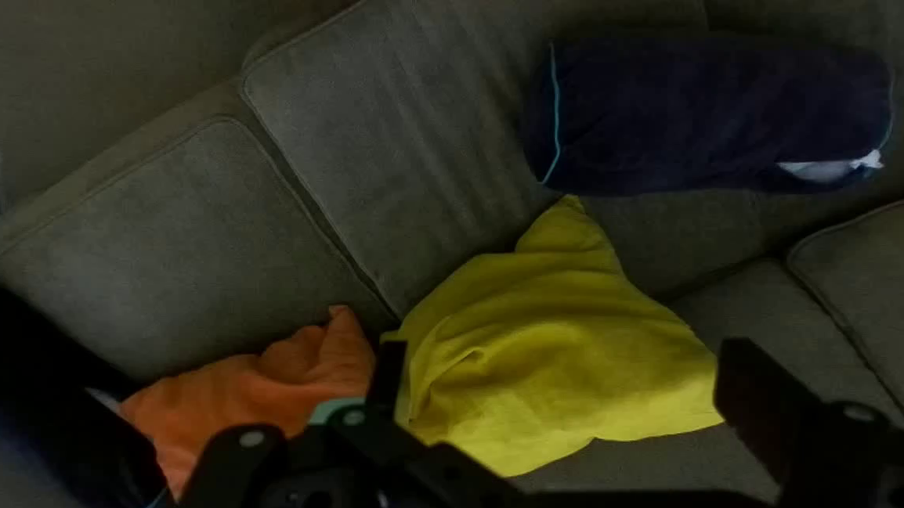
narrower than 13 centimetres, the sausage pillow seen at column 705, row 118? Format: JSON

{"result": false}

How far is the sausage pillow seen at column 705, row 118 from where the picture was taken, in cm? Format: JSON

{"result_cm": 62.4}

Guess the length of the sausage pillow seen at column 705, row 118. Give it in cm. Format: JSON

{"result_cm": 40.4}

